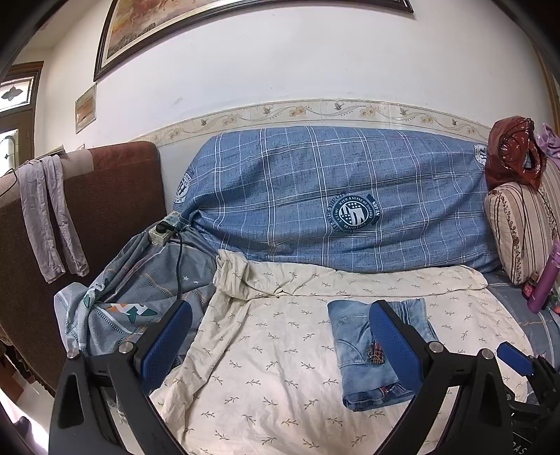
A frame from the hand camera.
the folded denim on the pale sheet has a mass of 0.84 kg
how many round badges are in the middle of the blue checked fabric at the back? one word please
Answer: one
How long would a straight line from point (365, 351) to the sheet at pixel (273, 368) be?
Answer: 16.6cm.
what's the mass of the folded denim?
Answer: 0.84 kg
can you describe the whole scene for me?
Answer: a pale printed sheet is spread out with a folded piece of denim lying on it, and a big blue checked fabric stands behind. there's more denim piled on the left, and a striped cushion with a dark red leathery item on the right. black and blue gripper parts show along the bottom edge, and framed pictures hang on the white walls.
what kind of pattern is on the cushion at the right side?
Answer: thin stripes
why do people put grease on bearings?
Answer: grease cuts friction and wear so the bearing turns smoothly and lasts longer.
